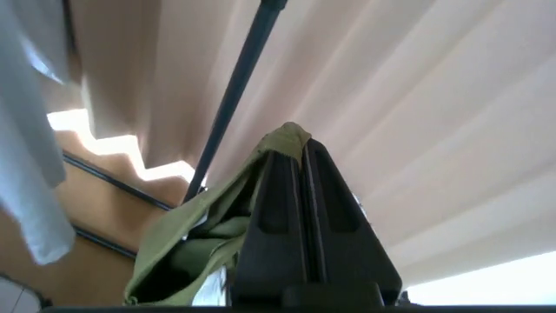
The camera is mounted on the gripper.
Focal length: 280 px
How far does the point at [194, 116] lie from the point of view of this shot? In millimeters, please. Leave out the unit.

735

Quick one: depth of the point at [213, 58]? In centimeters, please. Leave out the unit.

57.7

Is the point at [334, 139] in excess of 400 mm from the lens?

yes

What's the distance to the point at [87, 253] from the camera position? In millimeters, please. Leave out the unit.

670

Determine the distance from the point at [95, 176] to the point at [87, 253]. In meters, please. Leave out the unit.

0.208

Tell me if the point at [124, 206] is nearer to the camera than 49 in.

yes

